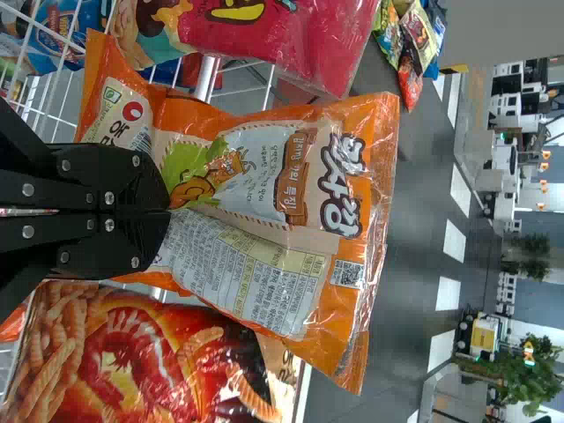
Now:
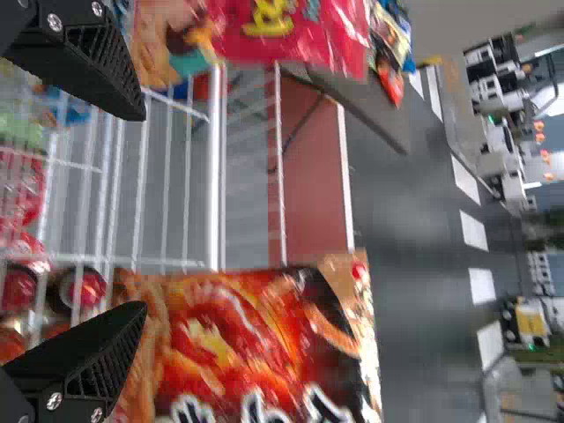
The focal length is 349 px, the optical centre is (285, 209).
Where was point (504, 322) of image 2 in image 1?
[459, 331]
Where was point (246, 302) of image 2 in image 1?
[167, 345]
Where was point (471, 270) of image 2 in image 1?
[441, 277]
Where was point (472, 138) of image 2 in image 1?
[479, 151]
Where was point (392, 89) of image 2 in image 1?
[408, 92]
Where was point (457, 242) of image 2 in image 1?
[436, 249]
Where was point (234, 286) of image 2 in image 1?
[160, 324]
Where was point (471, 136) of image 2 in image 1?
[479, 149]
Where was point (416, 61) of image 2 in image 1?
[441, 66]
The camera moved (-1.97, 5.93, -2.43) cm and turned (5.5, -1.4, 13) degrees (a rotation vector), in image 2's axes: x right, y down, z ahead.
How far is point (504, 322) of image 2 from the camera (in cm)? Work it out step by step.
Match in image 1: (459, 331)
Lens distortion: small
With the camera's turn undone = (459, 331) rotated by (-5.5, 1.4, -13) degrees = (504, 326)
Shift in y = 326 − 322 = 4 px, too small to triangulate
Depth by eye ≈ 652.0 cm
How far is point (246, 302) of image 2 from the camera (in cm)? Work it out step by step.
Match in image 1: (167, 345)
Lens distortion: small
With the camera's turn undone = (167, 345) rotated by (-5.5, 1.4, -13) degrees = (210, 407)
Shift in y = 407 − 302 = 105 px
Pixels from centre = 407 − 209 = 198 px
Depth = (focal length × move down − pixels from centre × move ahead) / shift = (349 × 5.93 − 198 × (-2.43)) / 105 = (2069.57 − (-481.14)) / 105 = 2550.71 / 105 = 24.3 cm
